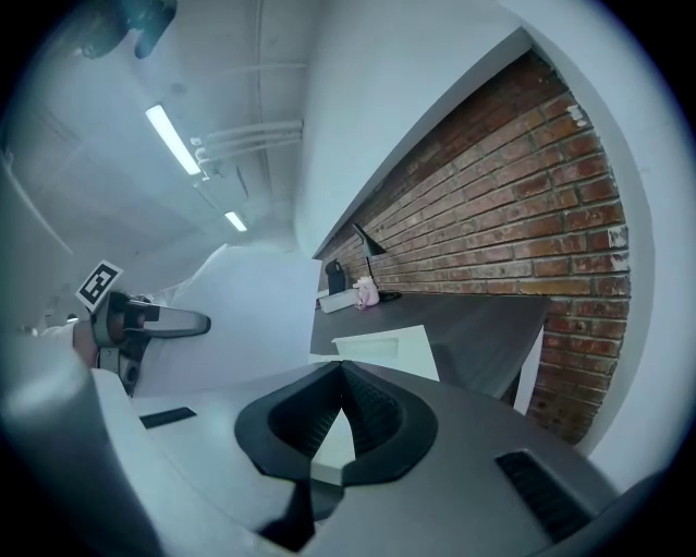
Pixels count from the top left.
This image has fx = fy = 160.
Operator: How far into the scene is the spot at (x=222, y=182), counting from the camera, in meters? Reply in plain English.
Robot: About 1.88 m.
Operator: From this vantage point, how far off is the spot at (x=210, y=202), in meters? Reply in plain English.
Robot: Around 2.18 m.
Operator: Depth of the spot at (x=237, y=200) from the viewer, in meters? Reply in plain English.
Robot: 2.45 m.
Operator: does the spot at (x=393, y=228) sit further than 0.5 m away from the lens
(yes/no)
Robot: yes
